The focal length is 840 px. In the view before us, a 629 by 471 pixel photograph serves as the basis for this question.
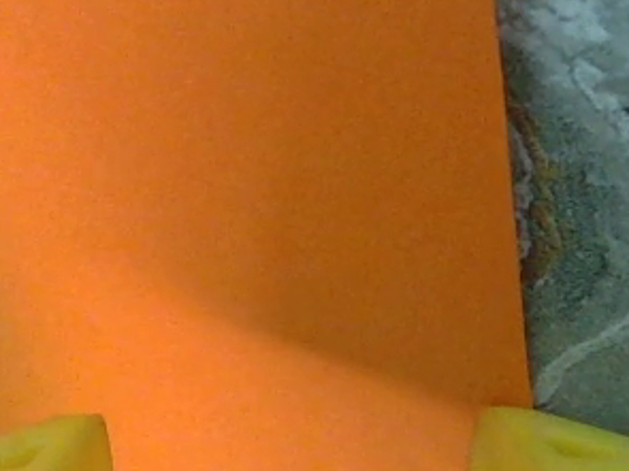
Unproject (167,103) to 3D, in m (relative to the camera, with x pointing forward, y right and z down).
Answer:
(0.105, -0.019, -0.017)

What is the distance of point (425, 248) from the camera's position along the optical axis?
0.092 meters

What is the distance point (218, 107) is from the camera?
3.96 inches

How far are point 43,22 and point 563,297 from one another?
77mm

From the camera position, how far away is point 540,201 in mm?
85

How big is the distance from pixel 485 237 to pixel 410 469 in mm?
32

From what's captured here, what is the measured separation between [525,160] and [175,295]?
0.053 m

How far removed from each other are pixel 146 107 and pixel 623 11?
0.196 feet

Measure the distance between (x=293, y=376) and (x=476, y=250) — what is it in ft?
0.104

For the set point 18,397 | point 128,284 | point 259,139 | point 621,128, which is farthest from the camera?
point 18,397

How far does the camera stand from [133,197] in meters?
0.113

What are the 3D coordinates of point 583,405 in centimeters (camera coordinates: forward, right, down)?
(9.0, 2.8, 1.8)

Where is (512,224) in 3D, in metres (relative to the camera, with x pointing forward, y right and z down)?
(0.087, 0.020, -0.001)

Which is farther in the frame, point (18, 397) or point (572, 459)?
point (18, 397)

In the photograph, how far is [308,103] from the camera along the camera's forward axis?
0.307 ft

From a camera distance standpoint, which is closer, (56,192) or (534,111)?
(534,111)

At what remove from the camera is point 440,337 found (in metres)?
0.095

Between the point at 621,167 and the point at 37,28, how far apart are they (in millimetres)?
79

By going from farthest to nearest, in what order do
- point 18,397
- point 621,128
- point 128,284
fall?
1. point 18,397
2. point 128,284
3. point 621,128

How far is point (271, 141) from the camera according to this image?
0.098 metres

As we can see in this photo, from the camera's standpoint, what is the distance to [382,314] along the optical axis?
9.8 cm

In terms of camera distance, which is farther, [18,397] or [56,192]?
[18,397]

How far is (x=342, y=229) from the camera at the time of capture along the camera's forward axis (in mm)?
97
